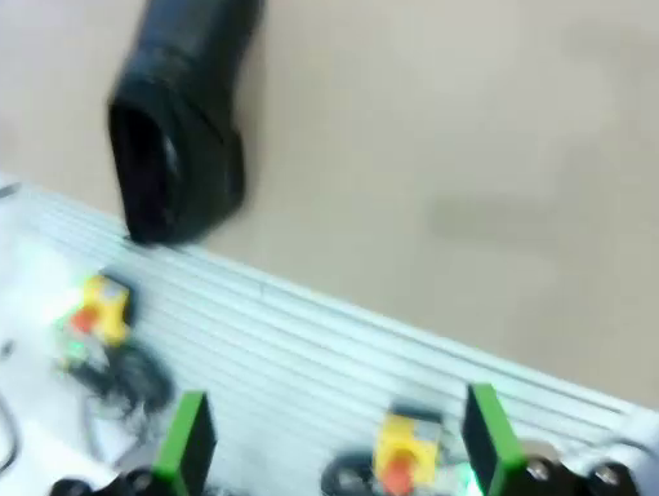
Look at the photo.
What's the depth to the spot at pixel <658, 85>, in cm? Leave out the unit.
22.5
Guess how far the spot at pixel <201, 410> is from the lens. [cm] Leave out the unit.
12.5
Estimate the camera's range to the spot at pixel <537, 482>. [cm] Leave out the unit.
8.7
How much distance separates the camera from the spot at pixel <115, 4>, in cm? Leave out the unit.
34.3
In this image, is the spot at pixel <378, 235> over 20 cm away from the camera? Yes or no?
yes
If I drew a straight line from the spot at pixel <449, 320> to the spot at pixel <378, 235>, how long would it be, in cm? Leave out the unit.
8.5
